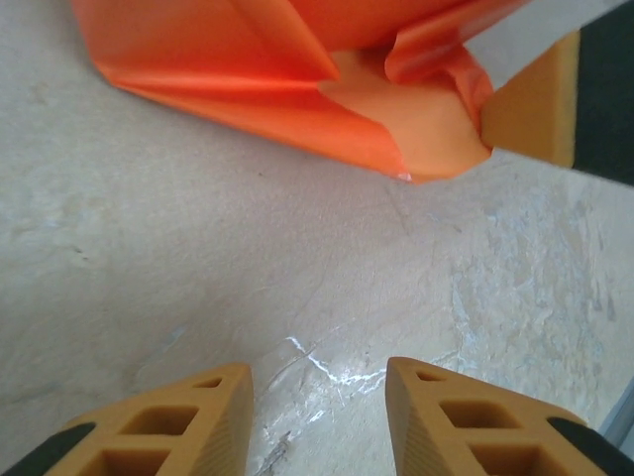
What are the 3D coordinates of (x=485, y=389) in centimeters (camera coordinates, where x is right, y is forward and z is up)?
(3.3, 7.3, -2.9)

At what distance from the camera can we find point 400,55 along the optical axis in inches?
5.25

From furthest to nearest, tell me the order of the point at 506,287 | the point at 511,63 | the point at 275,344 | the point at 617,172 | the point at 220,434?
the point at 511,63 → the point at 506,287 → the point at 275,344 → the point at 617,172 → the point at 220,434

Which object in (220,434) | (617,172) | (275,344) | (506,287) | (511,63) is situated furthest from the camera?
(511,63)

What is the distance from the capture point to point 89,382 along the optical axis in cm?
9.3

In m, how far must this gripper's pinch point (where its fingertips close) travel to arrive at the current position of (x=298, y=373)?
0.030

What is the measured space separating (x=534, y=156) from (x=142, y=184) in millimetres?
112

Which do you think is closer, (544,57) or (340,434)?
(544,57)

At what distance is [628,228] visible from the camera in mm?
265

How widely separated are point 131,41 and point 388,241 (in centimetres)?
10.6

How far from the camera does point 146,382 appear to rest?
0.099 m

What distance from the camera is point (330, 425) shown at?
12.5 cm

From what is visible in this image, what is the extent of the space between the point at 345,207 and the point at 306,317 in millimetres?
42

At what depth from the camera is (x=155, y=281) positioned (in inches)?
4.12

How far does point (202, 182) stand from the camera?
0.116 metres

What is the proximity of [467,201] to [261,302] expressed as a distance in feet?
0.368

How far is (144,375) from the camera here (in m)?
0.100

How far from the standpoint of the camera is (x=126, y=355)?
0.098m

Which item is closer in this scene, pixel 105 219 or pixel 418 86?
pixel 105 219

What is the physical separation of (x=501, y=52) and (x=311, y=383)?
0.208 m

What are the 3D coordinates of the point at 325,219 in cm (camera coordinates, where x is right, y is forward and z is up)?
(0.4, 13.7, 0.6)

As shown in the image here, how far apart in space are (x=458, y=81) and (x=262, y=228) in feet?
0.274

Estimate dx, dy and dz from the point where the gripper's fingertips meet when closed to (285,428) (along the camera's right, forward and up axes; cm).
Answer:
(-0.9, 2.3, -2.4)

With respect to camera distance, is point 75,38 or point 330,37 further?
point 330,37

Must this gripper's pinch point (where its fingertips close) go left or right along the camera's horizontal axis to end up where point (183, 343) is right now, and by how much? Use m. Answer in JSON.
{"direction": "left", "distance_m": 0.036}

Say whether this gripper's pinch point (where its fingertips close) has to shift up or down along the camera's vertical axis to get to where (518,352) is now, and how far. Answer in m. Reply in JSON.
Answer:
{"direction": "down", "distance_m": 0.021}

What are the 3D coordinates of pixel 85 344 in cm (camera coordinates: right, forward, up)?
(-5.6, 9.4, -2.7)
